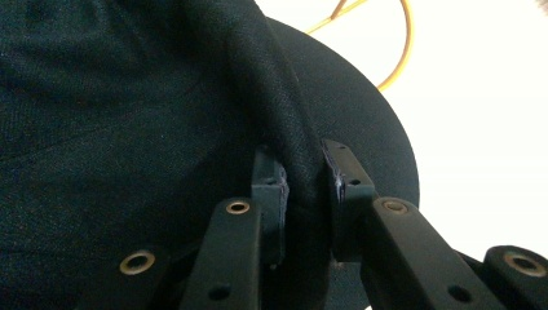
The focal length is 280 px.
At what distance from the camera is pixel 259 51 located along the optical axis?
0.299 feet

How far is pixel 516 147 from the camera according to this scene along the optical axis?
278 mm

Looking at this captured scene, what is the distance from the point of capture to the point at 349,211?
0.261 feet

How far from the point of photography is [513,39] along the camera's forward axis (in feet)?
0.949

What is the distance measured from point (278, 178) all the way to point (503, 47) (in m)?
0.334

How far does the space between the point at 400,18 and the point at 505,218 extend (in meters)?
0.220

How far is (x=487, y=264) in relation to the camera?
59 mm

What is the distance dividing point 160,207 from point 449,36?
1.015ft

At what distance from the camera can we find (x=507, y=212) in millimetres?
270

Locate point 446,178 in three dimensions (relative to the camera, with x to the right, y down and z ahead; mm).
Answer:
(163, 22, 264)

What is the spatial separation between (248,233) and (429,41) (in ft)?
0.964

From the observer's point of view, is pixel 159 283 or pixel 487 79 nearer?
pixel 159 283

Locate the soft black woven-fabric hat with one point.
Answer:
(162, 129)

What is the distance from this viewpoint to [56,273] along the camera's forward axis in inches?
3.69

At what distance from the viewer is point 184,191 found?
117 millimetres

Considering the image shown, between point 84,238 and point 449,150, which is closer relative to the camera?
point 84,238

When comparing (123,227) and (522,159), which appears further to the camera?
(522,159)

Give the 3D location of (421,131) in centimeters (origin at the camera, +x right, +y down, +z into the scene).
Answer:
(14.0, -2.3, 26.5)
